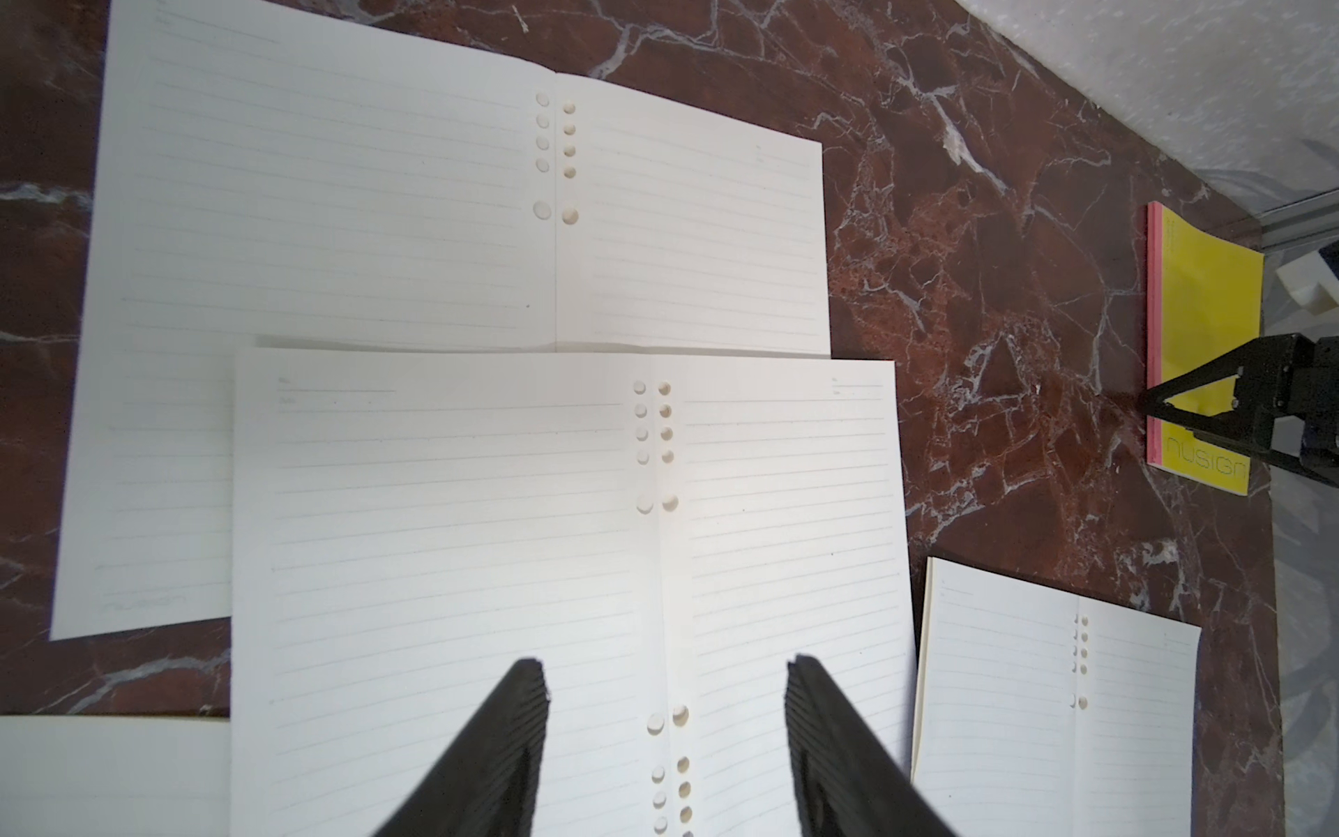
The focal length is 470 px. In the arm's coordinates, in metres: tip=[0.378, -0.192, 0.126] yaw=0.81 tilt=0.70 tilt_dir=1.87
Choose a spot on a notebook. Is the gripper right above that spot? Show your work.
Notebook: at (634, 518)
Where the gripper would land: (565, 579)
Error right in the picture: about 0.030 m
Error up in the picture: about 0.023 m
Picture right, in the arm's axes = (cos(yaw), sin(yaw)) = (cos(0.81), sin(0.81)) = (0.689, 0.724)
Picture up, in the arm's axes = (-sin(yaw), cos(yaw)) = (-0.724, 0.689)
Move = error right * picture right + error up * picture up = 0.030 * (0.689, 0.724) + 0.023 * (-0.724, 0.689) = (0.004, 0.038) m
Goal = tip + move = (0.378, -0.192) + (0.004, 0.038) = (0.382, -0.154) m
Distance to move = sqrt(0.004^2 + 0.038^2) = 0.038 m
Lined up (within 0.02 m)? 0.038 >= 0.02, so no
